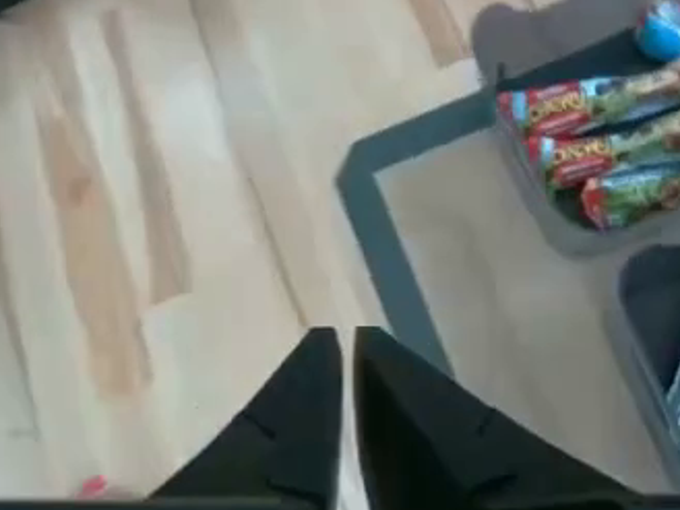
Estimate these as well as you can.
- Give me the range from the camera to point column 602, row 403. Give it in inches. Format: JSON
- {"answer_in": 14.9}
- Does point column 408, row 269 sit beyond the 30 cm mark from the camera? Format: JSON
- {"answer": true}
